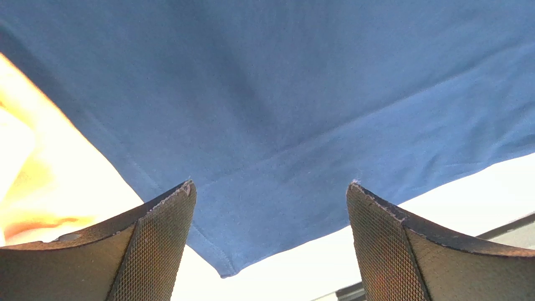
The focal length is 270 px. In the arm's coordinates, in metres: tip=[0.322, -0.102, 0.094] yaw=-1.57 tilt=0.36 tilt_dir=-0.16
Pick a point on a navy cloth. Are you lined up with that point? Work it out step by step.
Navy cloth: at (272, 98)
Going straight down, the gripper lands at: (264, 124)
Gap right in the picture: about 0.006 m
Gap up in the picture: about 0.022 m
Picture right, in the arm's axes = (cos(yaw), sin(yaw)) = (cos(-1.57), sin(-1.57)) = (0.001, -1.000)
Picture up, in the arm's axes = (-sin(yaw), cos(yaw)) = (1.000, 0.001)
Move = gap right * picture right + gap up * picture up = 0.006 * (0.001, -1.000) + 0.022 * (1.000, 0.001) = (0.022, -0.006) m
Goal = tip + move = (0.322, -0.102) + (0.022, -0.006) = (0.344, -0.108) m
Length of the move = sqrt(0.022^2 + (-0.006)^2) = 0.023 m
Lined up (within 0.02 m)? 0.023 >= 0.02, so no
